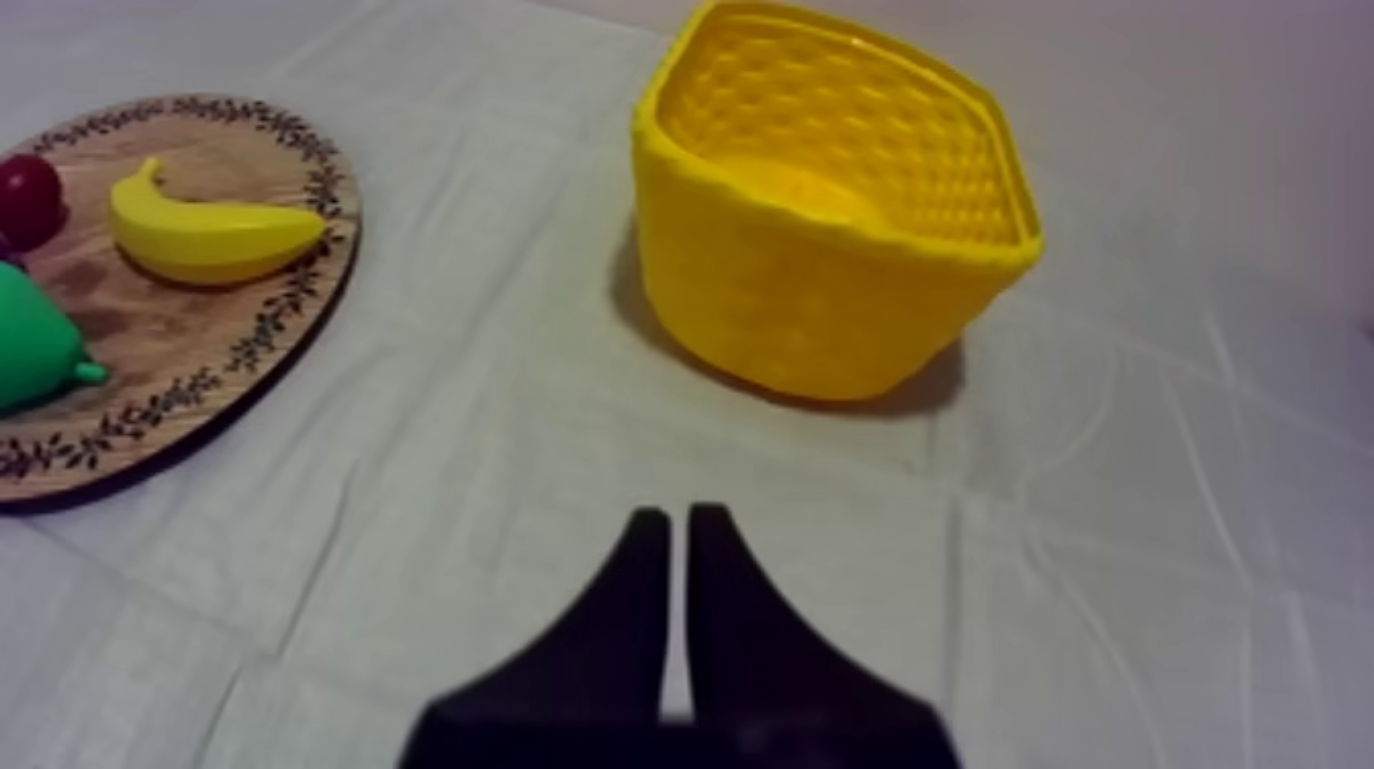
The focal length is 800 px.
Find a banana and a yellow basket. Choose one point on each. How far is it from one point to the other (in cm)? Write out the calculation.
Banana: at (207, 244), depth ≈ 30.0 cm
Yellow basket: at (841, 225), depth ≈ 27.6 cm
Offset across the image ≈ 27.1 cm
Depth offset = 30.0 − 27.6 = 2.4 cm
Distance = √(offset across the image² + depth offset²) = √(27.1² + 2.4²) = 27.2 cm
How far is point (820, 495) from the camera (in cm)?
33.0
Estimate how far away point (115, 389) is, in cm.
27.0
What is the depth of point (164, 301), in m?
0.309
